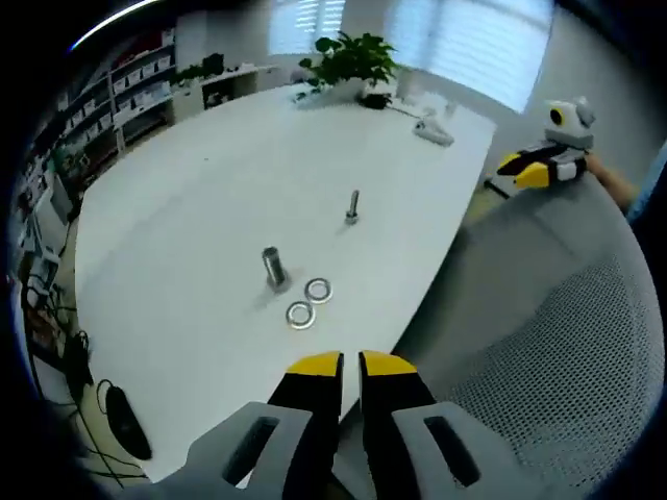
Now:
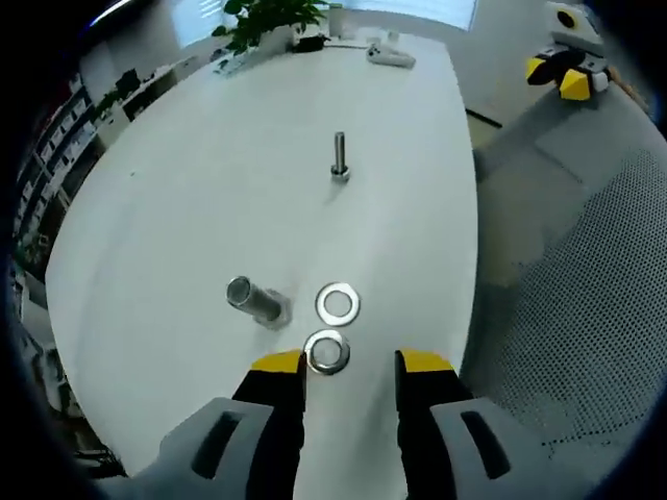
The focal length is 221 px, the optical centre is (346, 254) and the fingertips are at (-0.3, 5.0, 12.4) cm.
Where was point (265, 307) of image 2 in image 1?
[277, 273]
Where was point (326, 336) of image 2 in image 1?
[304, 306]
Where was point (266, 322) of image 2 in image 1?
[274, 283]
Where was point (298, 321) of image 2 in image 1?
[291, 292]
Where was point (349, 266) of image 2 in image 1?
[336, 273]
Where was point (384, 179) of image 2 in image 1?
[379, 229]
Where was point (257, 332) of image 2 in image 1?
[264, 289]
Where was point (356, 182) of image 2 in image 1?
[360, 226]
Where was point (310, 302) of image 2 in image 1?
[302, 284]
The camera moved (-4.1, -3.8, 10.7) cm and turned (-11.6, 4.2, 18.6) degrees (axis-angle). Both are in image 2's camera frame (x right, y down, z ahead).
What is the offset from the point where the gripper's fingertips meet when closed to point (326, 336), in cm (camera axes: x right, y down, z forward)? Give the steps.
Same point in image 1: (304, 306)
Lens distortion: small
Corrected for the turn = (304, 306) rotated by (11.6, -4.2, -18.6) degrees = (300, 274)
Parallax in y = 274 - 336 = -62 px
Pixels from centre = 274 - 254 = 20 px
Depth = (focal length × move down - pixels from centre × move ahead) / parallax = (221 × (-3.8) - 20 × 10.7) / (-62) = (-839.8 - 214) / (-62) = -1053.8 / (-62) = 17.0 cm
Right of the camera ≈ -1.6 cm
Down from the camera ≈ 6.6 cm
From the fingertips = (right, down, depth) - fingertips = (-1.6, 6.6, 17.0) - (-0.3, 5.0, 12.4) = (-1.3, 1.6, 4.6) cm
If I closed now, would that point be between the fingertips? no
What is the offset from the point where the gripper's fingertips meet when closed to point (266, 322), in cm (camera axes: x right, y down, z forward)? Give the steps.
Same point in image 1: (274, 283)
Lens distortion: small
Corrected for the turn = (274, 283) rotated by (11.6, -4.2, -18.6) degrees = (263, 263)
Parallax in y = 263 - 322 = -59 px
Pixels from centre = 263 - 254 = 9 px
Depth = (focal length × move down - pixels from centre × move ahead) / parallax = (221 × (-3.8) - 9 × 10.7) / (-59) = (-839.8 - 96.3) / (-59) = -936.1 / (-59) = 15.9 cm
Right of the camera ≈ -6.3 cm
Down from the camera ≈ 5.3 cm
From the fingertips = (right, down, depth) - fingertips = (-6.3, 5.3, 15.9) - (-0.3, 5.0, 12.4) = (-6.0, 0.3, 3.5) cm
If I closed now, would that point be between the fingertips? no
